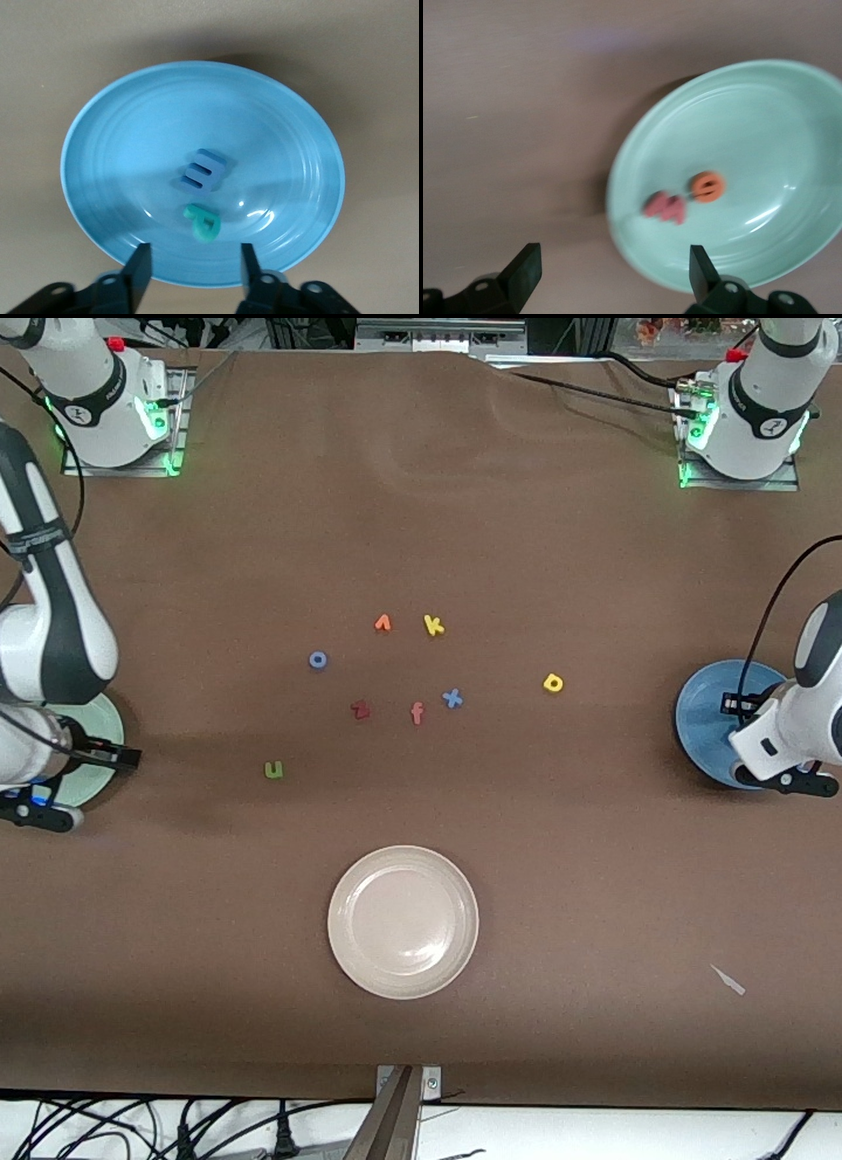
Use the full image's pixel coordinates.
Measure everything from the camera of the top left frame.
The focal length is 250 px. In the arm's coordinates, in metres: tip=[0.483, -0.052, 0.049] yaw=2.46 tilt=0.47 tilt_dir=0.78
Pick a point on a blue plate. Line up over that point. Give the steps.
Blue plate: pixel (131, 130)
Spot straight below the gripper: (201, 203)
Offset right in the image ≈ -0.047 m
Offset up in the image ≈ 0.065 m
Image right, in the arm's axes = (cos(yaw), sin(yaw)) = (cos(2.46), sin(2.46)) = (-0.777, 0.630)
Image up, in the arm's axes = (-sin(yaw), cos(yaw)) = (-0.630, -0.777)
Move = offset right * image right + offset up * image up = -0.047 * (-0.777, 0.630) + 0.065 * (-0.630, -0.777) = (-0.004, -0.080) m
Target = tip + move = (0.483, -0.052) + (-0.004, -0.080) = (0.479, -0.132) m
Distance to move = sqrt((-0.004)^2 + (-0.080)^2) = 0.080 m
Lined up to begin with (within 0.02 m)? 0.080 >= 0.02, so no
